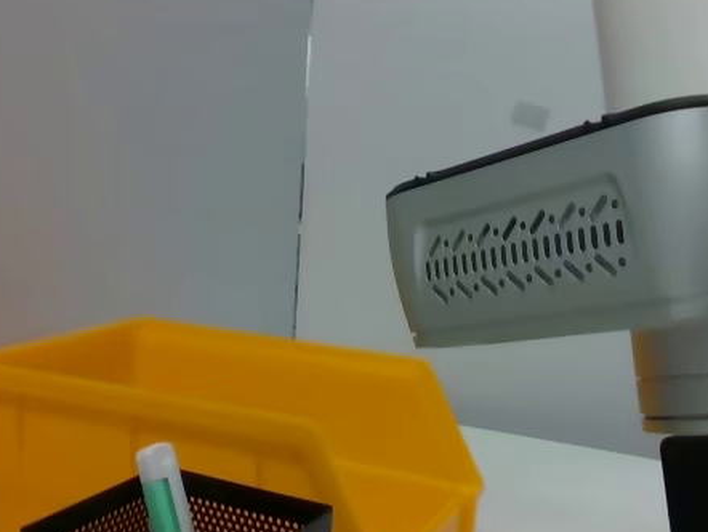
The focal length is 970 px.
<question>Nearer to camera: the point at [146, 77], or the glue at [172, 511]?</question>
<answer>glue at [172, 511]</answer>
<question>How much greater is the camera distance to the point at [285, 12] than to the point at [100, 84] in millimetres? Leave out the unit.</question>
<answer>228</answer>
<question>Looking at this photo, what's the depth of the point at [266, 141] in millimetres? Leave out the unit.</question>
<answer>834</answer>
